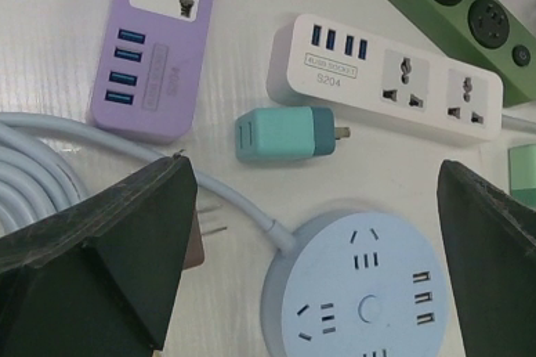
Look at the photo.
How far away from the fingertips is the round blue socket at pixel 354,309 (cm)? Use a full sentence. The distance separating the round blue socket at pixel 354,309 from the fingertips is 17.5 cm.
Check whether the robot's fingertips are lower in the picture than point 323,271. No.
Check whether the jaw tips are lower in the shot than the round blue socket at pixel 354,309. No.
